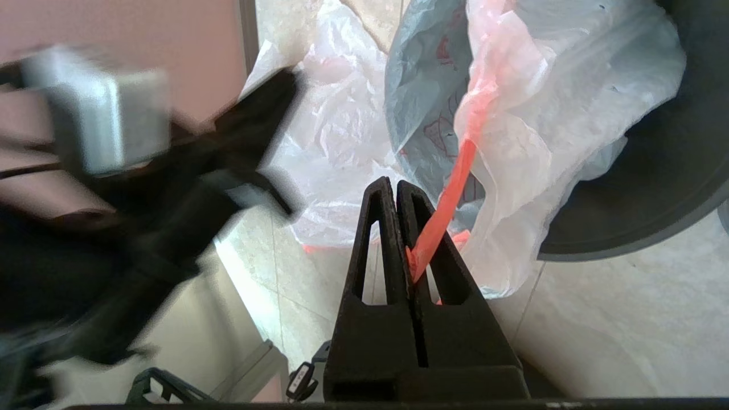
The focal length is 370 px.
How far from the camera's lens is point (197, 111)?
0.66 m

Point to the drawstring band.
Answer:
(455, 182)

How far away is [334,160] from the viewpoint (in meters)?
0.59

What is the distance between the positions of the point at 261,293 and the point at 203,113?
0.62m

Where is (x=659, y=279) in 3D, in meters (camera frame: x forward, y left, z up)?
(0.531, -0.426, -0.107)

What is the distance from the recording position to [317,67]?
61.6cm

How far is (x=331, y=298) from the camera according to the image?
0.94 metres

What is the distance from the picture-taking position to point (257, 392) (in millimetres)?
1137

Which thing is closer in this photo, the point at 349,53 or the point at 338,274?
the point at 349,53

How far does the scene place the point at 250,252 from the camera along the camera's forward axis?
1039 millimetres

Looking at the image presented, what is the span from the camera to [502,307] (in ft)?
2.27

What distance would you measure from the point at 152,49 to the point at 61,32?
0.383 ft

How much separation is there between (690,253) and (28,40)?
2.902 ft

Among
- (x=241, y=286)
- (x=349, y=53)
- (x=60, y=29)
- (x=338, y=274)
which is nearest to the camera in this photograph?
(x=60, y=29)

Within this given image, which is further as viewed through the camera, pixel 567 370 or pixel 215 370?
pixel 215 370

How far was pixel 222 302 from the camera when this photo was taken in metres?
1.12

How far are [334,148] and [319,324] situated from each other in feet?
1.98

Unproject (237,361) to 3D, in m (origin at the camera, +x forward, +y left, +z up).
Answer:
(1.172, 0.419, -0.496)
